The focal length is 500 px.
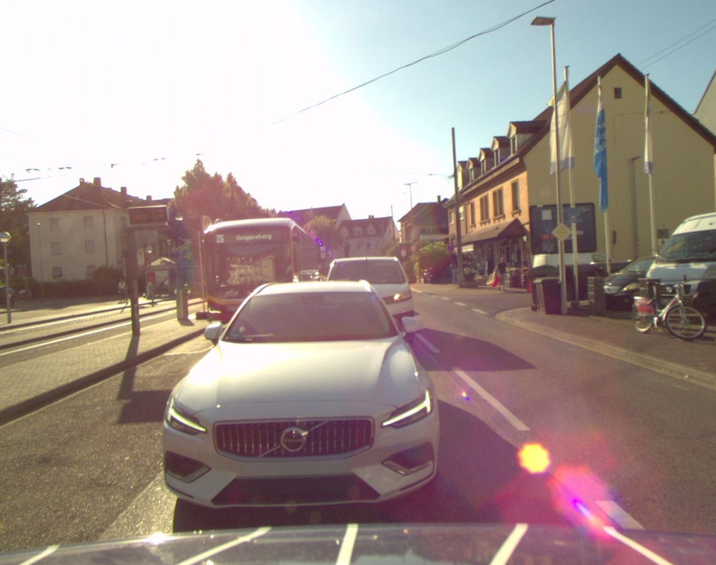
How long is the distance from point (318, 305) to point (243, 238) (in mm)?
9855

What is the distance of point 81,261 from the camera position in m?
58.6

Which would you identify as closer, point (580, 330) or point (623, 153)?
point (580, 330)

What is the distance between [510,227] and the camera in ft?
98.9

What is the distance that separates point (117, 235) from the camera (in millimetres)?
58764

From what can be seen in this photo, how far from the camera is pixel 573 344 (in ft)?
33.5

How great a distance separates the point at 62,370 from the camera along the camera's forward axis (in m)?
8.88

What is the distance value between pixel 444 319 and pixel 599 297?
4578 mm

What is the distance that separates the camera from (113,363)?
9406mm

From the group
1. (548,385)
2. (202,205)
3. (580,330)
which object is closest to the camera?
(548,385)

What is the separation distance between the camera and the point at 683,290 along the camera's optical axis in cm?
914

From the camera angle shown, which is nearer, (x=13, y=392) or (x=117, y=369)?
(x=13, y=392)

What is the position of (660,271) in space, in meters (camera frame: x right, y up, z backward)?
(7.02, 0.26, -11.69)

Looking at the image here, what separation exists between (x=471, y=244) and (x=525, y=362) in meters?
28.7

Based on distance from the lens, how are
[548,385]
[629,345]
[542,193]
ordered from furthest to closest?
[542,193] → [629,345] → [548,385]

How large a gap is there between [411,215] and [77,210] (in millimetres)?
46325

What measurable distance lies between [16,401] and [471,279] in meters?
28.1

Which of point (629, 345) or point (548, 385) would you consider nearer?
point (548, 385)

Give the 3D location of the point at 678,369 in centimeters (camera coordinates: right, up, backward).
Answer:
(469, -127, -737)

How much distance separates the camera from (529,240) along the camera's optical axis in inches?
1153

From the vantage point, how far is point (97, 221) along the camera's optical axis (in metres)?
58.4

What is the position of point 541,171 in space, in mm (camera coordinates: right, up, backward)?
(10522, 6387, -28744)

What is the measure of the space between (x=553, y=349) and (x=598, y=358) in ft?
3.61
